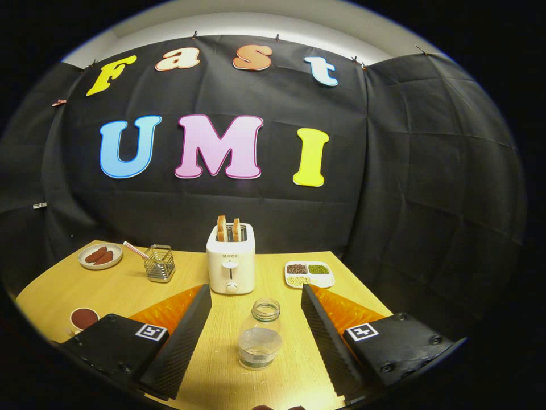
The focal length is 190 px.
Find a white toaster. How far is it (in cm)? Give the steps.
Location: (230, 255)
Opposite edges: (207, 259), (254, 258)
Span in pixels = sqrt((254 - 207)^2 + (259 - 258)^2) = 47 px
True span ≈ 10.9 cm
Depth = focal length * true span / span in pixels = 190 * 10.9 / 47 = 44.1 cm
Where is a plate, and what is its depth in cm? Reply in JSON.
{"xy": [114, 246], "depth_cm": 57.8}
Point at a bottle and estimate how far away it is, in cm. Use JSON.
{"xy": [260, 339], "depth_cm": 17.0}
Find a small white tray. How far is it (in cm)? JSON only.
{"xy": [321, 279], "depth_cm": 50.0}
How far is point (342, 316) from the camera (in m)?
0.09
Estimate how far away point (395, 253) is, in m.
0.73
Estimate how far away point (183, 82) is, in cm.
58.1
